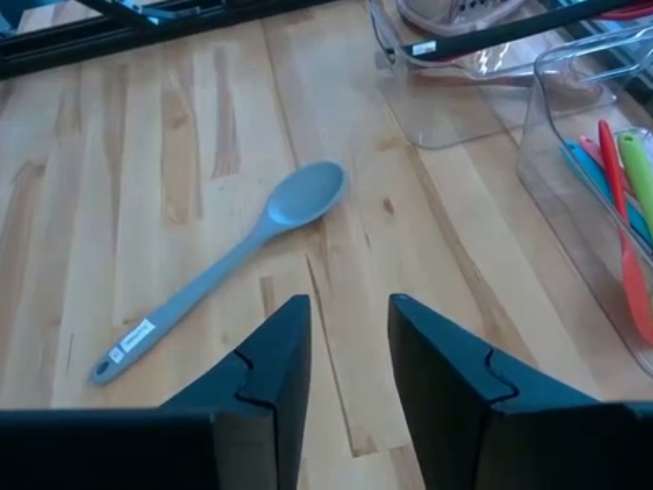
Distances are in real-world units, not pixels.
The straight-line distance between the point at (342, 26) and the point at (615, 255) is 424 millimeters.
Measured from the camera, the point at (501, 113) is 460 millimeters away.
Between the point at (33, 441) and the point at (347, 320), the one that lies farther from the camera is the point at (347, 320).
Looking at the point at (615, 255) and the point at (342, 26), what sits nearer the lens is the point at (615, 255).
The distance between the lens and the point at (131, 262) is 405 millimeters.
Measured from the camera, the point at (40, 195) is 464 millimeters away.
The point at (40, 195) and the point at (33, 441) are 522 millimeters apart.
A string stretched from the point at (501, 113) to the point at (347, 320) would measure 277 millimeters.
